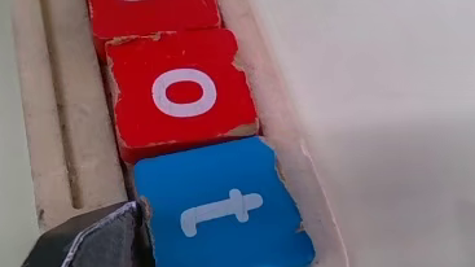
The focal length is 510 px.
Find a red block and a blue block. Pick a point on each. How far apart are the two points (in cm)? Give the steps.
Red block: pixel (183, 92), depth ≈ 11.5 cm
Blue block: pixel (228, 237), depth ≈ 10.1 cm
Offset in the image plane ≈ 3.3 cm
Depth offset = 11.5 - 10.1 = 1.4 cm
Distance = √(offset in the image plane² + depth offset²) = √(3.3² + 1.4²) = 3.6 cm
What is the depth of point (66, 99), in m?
0.12
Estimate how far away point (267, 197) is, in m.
0.11
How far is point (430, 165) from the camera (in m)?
0.12
